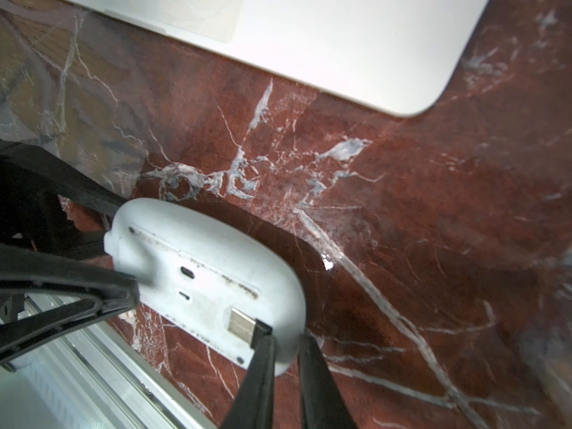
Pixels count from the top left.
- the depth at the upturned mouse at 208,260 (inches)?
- 4.0 inches
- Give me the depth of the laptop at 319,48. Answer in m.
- 0.088 metres
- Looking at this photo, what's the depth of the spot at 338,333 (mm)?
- 110 millimetres
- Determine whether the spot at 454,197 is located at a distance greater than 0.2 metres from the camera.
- no
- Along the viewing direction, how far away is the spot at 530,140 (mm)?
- 74 millimetres
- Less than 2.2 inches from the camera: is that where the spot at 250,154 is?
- no
